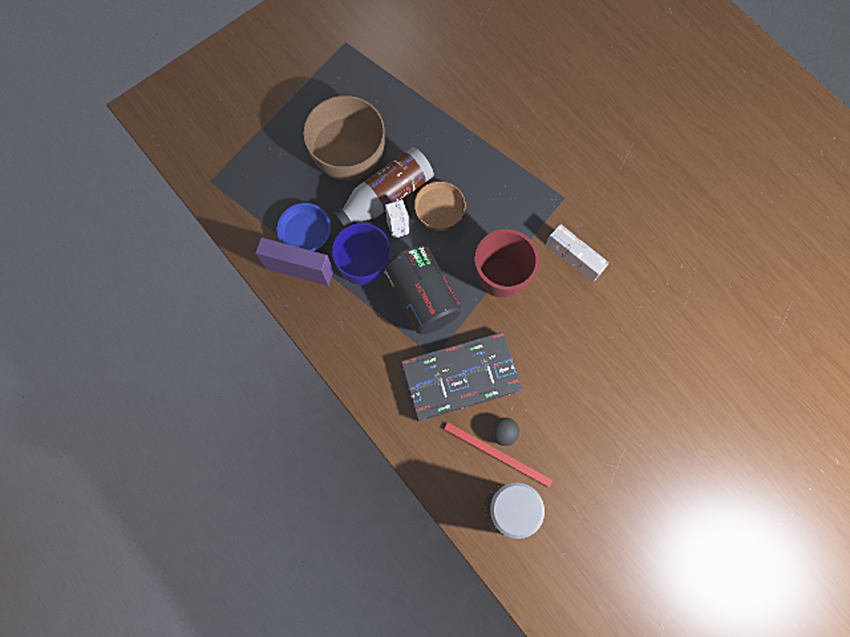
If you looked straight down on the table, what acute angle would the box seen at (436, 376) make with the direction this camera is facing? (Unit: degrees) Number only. 73
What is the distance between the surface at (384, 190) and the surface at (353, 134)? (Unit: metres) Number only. 0.138
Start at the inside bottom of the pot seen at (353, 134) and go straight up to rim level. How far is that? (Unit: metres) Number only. 0.051
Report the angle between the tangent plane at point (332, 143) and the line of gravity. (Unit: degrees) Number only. 90
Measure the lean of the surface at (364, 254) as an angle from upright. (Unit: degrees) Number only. 90
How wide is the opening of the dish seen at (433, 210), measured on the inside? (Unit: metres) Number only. 0.075
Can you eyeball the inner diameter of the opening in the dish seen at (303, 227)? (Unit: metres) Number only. 0.073
